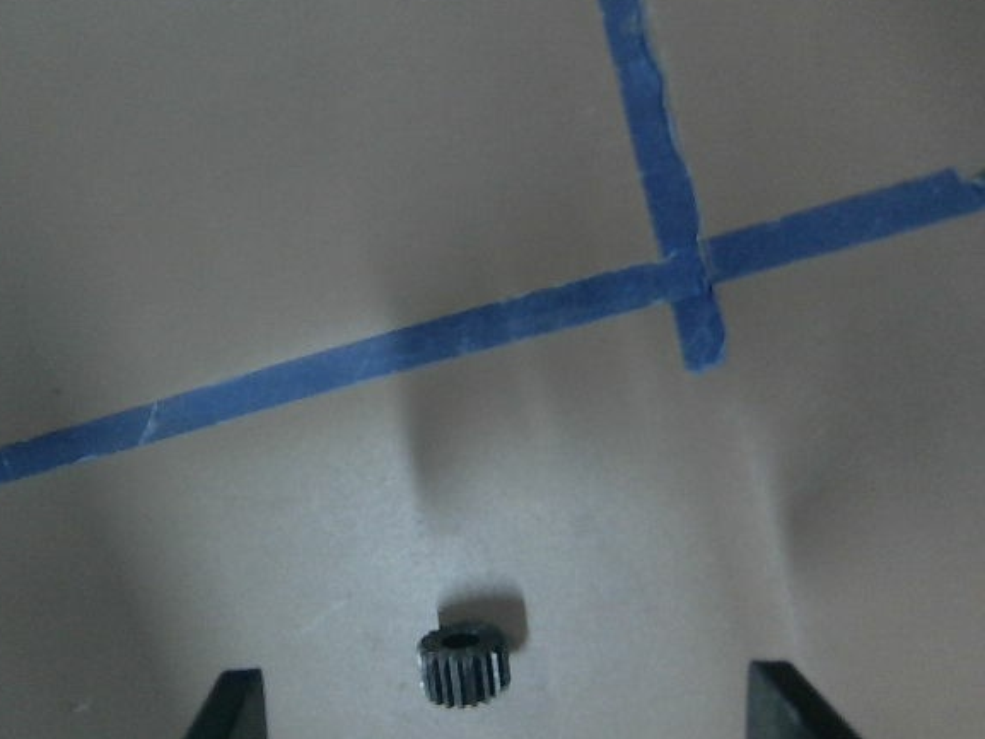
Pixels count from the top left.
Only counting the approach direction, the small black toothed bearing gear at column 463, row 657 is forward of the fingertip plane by 27mm.
